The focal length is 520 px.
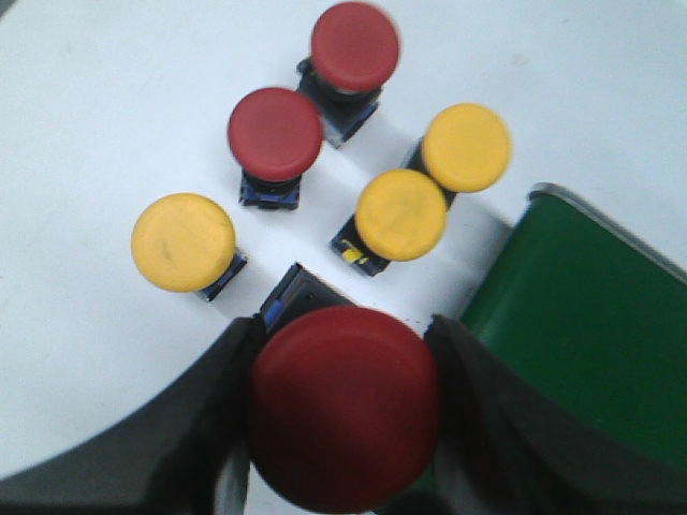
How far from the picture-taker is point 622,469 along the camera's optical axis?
0.213 ft

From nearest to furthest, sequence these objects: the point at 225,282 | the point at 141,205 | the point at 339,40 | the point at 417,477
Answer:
the point at 417,477
the point at 339,40
the point at 225,282
the point at 141,205

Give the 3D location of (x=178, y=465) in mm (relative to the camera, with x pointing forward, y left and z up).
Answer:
(68, 21, -30)

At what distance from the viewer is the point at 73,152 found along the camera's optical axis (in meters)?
0.27

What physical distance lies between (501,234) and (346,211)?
90mm

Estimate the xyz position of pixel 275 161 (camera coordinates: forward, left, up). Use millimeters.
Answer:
(209, 27, 29)

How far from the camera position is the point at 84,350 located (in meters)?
0.26

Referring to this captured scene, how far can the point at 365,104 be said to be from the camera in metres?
0.26

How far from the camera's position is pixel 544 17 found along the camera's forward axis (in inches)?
12.65

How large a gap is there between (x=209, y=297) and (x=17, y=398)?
4.00 inches

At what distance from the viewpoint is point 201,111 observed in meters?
0.28

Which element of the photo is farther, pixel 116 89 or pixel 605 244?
pixel 116 89

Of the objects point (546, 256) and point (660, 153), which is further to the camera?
point (660, 153)

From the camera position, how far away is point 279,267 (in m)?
0.28

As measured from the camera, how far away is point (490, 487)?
8.3cm

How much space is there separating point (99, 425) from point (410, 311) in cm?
16.4

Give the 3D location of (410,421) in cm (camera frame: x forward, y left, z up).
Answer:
(10.3, -1.3, -3.6)

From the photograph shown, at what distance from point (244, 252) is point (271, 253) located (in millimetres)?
14

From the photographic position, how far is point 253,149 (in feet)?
0.68

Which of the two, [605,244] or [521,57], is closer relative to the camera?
[605,244]

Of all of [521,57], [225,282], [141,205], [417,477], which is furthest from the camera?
[521,57]

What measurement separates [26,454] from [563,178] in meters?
0.31

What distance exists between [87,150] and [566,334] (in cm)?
24.5
